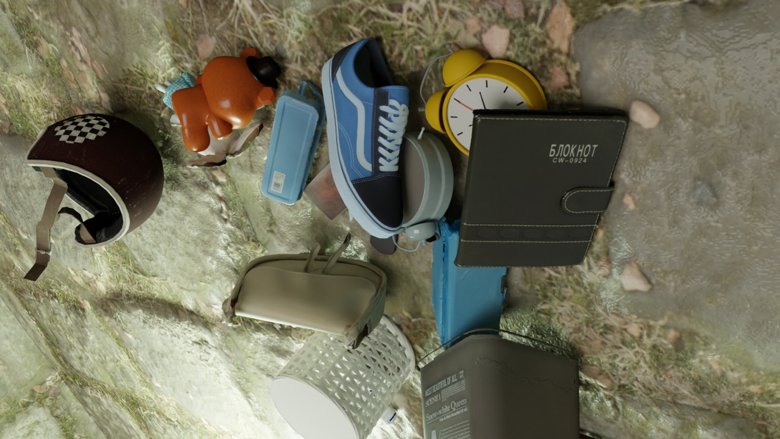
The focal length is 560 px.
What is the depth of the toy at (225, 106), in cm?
79.0
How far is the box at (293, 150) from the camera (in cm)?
83.5
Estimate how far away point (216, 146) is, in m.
0.836
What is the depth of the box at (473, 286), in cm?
79.6
